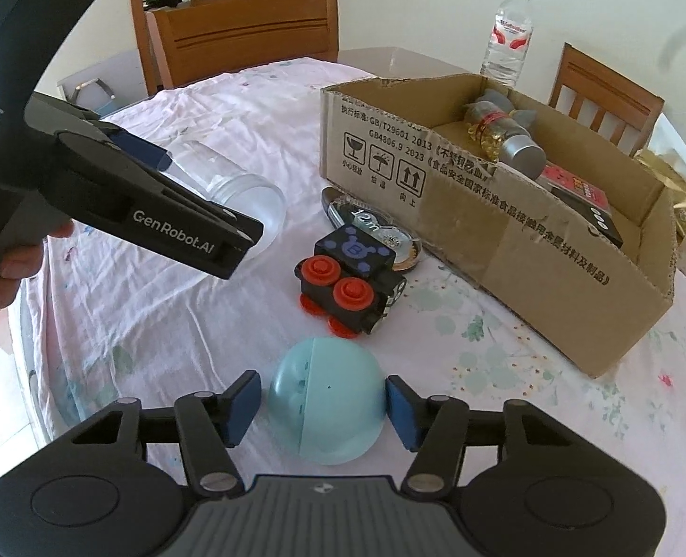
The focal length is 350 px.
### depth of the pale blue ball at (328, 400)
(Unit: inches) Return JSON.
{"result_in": 4.7}

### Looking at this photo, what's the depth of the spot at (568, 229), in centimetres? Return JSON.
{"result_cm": 14.2}

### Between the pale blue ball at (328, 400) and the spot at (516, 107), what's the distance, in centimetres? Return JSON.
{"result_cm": 37.8}

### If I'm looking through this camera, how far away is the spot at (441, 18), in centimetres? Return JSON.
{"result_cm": 110.1}

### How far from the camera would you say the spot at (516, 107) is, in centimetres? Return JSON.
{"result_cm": 32.9}

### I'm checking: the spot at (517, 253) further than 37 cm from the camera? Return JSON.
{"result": false}

